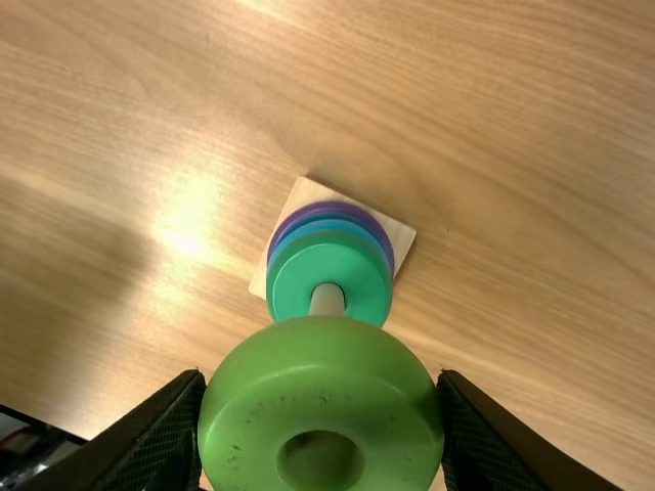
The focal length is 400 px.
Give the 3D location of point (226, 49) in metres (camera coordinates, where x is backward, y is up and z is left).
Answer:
(-0.255, 0.128, 0.061)

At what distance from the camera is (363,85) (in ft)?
0.84

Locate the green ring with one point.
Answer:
(289,274)

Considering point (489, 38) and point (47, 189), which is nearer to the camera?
point (489, 38)

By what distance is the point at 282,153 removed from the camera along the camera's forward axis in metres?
0.27

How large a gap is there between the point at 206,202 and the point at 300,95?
0.313 ft

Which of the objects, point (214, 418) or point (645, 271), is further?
point (645, 271)

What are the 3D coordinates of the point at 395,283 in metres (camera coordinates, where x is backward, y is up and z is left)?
(-0.278, -0.026, -0.052)

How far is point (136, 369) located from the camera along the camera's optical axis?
0.979 feet

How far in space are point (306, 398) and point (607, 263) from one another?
0.28 m

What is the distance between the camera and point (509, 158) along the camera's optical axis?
26.0 centimetres

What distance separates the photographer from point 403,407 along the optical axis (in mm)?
76

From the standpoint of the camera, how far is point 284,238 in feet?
0.69

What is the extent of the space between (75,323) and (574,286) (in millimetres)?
361

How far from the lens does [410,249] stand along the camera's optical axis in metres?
0.27

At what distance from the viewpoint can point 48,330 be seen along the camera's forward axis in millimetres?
296

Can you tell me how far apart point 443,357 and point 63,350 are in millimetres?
284

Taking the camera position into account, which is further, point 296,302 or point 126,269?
point 126,269
